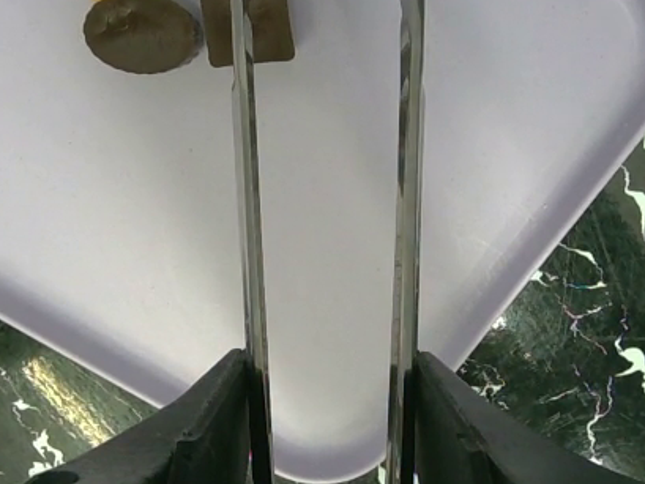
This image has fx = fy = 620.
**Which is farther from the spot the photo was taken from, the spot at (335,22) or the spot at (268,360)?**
the spot at (268,360)

